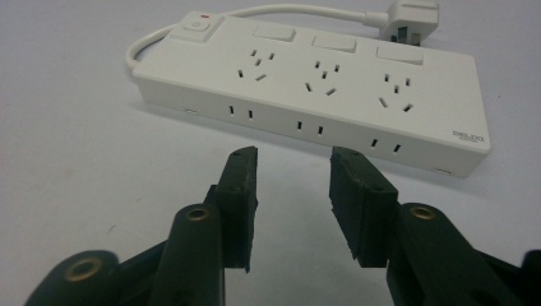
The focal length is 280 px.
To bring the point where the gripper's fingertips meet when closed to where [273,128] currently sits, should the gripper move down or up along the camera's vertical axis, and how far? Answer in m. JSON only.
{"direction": "up", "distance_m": 0.022}

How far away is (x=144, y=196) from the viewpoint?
152 millimetres

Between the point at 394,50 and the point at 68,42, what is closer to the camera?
the point at 394,50

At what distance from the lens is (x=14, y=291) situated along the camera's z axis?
124 millimetres

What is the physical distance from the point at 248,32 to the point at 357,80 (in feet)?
0.293

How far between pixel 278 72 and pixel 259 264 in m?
0.115

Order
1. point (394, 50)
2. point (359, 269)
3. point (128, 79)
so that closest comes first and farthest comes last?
point (359, 269) → point (394, 50) → point (128, 79)

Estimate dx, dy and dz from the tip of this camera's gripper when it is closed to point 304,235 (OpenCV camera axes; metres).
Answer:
(0.008, 0.035, 0.027)

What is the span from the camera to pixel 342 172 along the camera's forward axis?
90 millimetres

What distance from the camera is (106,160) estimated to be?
167 millimetres

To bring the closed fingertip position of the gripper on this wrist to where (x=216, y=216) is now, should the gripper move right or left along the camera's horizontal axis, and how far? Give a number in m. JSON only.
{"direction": "left", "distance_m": 0.022}

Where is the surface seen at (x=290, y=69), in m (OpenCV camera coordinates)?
(0.013, -0.053, 0.178)

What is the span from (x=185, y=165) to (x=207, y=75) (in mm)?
58

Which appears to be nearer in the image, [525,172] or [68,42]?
[525,172]

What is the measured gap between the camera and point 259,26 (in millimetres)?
208

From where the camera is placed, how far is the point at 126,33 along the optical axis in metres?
0.250

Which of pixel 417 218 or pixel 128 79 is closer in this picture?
pixel 417 218

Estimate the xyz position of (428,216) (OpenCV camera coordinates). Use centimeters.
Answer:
(4.0, 1.6, 6.9)

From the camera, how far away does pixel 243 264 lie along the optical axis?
0.253ft

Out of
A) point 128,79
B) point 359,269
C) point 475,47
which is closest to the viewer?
point 359,269

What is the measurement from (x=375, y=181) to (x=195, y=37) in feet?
0.560

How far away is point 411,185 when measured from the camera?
156mm

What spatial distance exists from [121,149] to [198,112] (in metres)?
0.053

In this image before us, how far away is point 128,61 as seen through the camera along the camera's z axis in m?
0.209

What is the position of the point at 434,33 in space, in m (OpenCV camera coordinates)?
(0.148, -0.107, 0.248)

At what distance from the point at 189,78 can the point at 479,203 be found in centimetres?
18.2

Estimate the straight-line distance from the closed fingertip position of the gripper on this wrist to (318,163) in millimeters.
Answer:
56
